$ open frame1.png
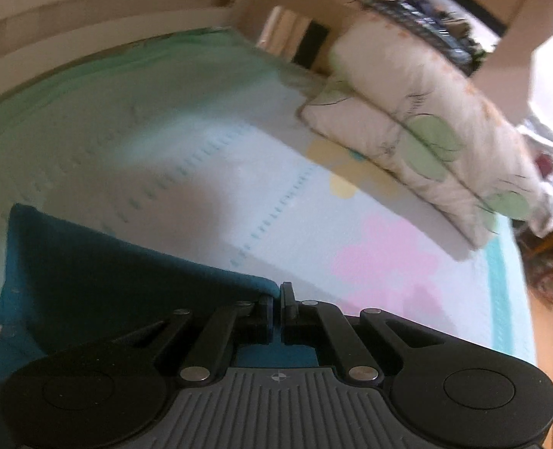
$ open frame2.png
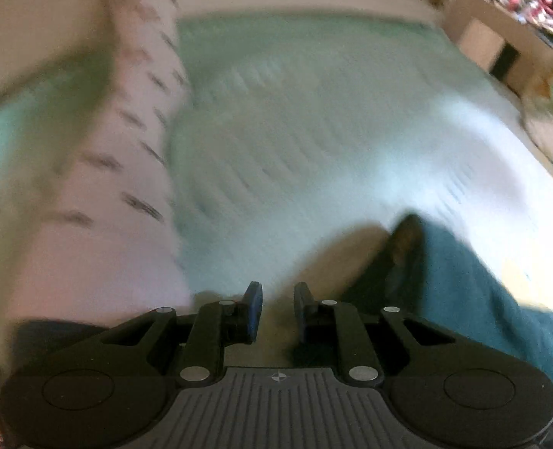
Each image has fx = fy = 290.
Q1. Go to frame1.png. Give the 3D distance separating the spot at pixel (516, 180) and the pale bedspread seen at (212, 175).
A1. ~60.9 cm

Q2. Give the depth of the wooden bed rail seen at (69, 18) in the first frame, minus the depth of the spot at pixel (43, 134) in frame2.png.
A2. 13.3 cm

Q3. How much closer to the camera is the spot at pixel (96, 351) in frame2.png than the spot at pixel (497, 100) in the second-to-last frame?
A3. 66.8 cm

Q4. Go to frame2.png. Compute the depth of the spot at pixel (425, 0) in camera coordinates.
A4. ~60.8 cm

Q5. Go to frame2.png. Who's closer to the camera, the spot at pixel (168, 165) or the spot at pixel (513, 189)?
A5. the spot at pixel (168, 165)

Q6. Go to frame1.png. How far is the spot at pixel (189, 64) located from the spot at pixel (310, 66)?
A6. ~48.2 cm

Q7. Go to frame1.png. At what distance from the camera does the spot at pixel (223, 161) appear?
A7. ~45.0 cm

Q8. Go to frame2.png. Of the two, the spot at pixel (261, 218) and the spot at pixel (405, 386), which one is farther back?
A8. the spot at pixel (261, 218)

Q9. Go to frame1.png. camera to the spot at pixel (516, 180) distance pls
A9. ~45.7 cm

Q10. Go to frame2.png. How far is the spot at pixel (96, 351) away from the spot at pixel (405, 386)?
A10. ~7.6 cm

